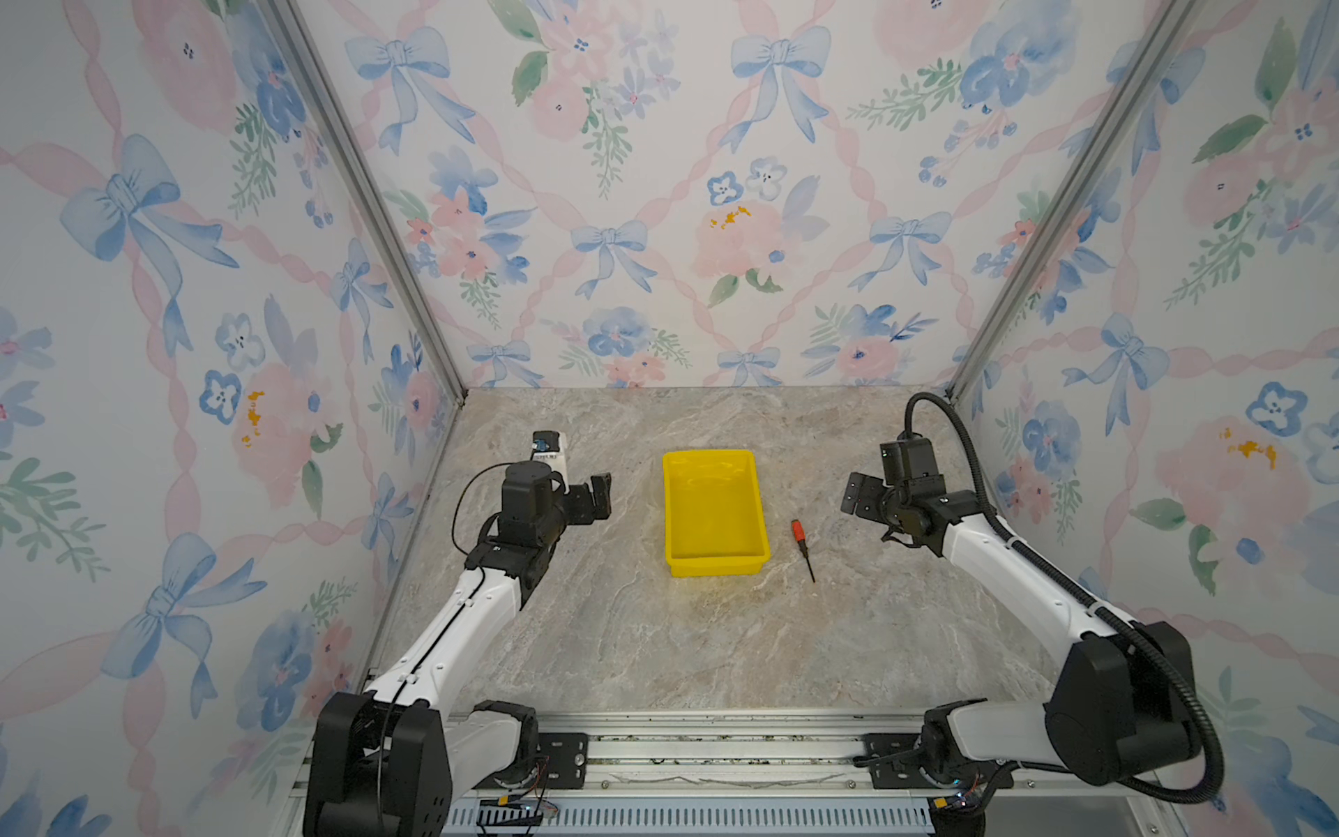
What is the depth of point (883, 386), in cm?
124.4
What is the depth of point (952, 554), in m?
0.591
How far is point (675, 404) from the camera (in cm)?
120.6
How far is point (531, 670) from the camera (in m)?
0.842
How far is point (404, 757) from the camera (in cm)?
39.9
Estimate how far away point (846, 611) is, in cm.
90.3
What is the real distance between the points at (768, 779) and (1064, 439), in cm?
76.2
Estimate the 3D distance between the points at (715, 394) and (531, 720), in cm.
77.5
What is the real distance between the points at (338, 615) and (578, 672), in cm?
39.1
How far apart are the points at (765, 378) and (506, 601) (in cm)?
84.8
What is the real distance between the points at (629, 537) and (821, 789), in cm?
50.0
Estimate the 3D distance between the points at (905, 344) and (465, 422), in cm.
100.3
